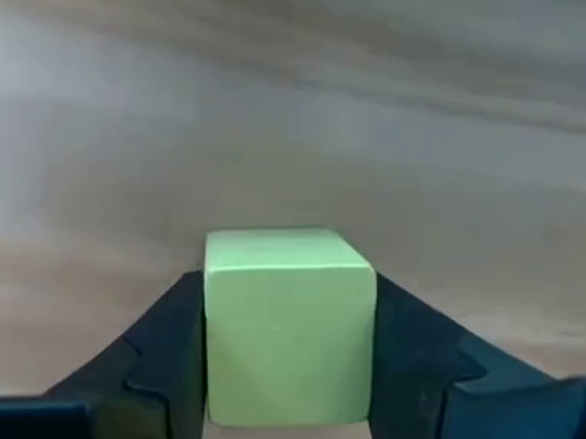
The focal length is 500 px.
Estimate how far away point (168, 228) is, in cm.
11.8
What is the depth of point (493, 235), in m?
0.118
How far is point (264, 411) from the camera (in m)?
0.087
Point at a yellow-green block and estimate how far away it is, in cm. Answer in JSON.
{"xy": [290, 279], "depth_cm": 8.4}
